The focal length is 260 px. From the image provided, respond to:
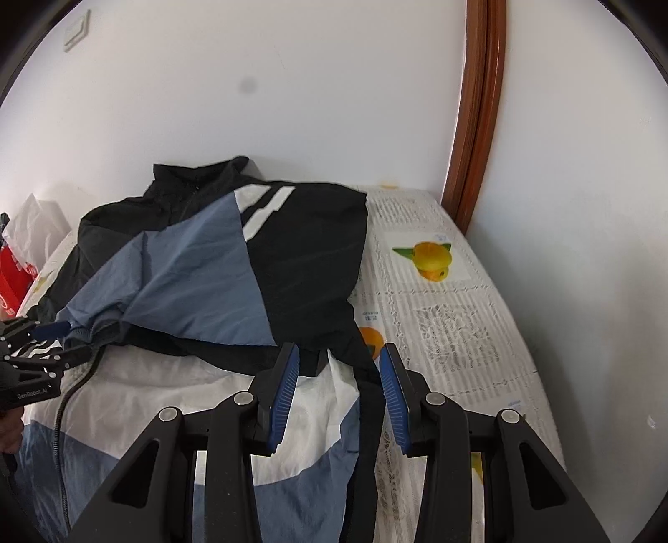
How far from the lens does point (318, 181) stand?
1.495 ft

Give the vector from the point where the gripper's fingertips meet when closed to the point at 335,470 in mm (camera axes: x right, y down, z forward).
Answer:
(-3, 85, 7)

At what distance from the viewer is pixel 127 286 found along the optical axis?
0.219 m

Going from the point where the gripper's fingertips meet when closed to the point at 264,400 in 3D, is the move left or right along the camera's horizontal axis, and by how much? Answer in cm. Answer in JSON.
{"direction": "left", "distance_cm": 2.5}

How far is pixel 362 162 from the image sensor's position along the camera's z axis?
43.7 cm

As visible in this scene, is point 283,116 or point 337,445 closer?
point 337,445

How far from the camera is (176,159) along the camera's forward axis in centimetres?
37.9

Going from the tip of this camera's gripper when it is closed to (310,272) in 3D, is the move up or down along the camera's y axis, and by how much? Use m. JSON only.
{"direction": "up", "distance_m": 0.049}

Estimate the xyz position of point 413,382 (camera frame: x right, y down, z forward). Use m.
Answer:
(0.025, 0.034, 0.081)

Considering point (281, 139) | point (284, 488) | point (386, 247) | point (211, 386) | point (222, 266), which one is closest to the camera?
point (284, 488)

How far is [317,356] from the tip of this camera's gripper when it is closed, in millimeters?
74

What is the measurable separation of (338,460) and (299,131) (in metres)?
0.457

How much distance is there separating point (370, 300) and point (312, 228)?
12.2 cm

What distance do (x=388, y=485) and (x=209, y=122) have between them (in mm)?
545

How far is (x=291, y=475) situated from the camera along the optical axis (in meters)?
0.135

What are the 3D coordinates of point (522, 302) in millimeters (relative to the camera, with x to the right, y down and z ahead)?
(284, 28, 327)

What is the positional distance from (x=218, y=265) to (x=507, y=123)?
1.522ft

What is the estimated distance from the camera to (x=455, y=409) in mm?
66

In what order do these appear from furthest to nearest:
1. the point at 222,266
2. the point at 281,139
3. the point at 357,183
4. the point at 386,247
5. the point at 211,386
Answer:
the point at 357,183 → the point at 281,139 → the point at 386,247 → the point at 222,266 → the point at 211,386

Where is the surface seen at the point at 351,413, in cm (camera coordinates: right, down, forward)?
(0.8, 8.7, 15.8)

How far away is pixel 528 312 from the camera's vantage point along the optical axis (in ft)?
1.019

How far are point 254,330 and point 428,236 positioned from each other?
27.7 centimetres

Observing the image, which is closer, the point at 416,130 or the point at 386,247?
the point at 386,247

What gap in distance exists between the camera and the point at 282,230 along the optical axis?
0.296 m

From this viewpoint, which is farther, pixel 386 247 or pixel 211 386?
pixel 386 247

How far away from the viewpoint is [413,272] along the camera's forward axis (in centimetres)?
30.0

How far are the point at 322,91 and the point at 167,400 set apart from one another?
0.462 metres
